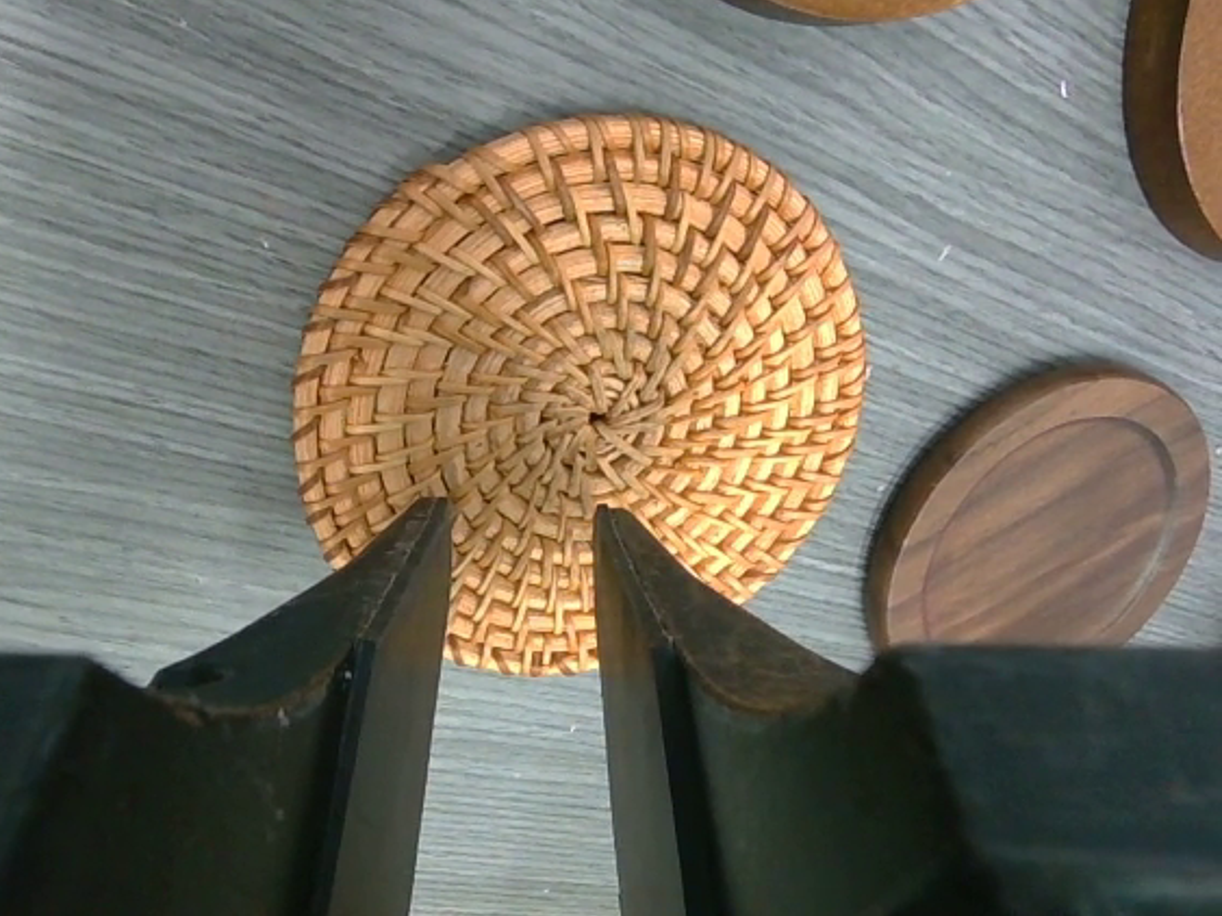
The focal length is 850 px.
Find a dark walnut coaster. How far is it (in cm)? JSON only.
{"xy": [1045, 524], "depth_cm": 19.1}
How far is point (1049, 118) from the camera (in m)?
0.16
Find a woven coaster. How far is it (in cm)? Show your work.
Position in the image: (587, 313)
Edges: (305, 498), (850, 283)
Apparent size = √((850 - 305)² + (498 - 283)²) = 586 px
True size ≈ 10.2 cm
Depth = focal length · true size / apparent size = 850 · 10.2 / 586 = 14.8 cm
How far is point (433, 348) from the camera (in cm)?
14.0
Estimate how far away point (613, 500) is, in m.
0.16
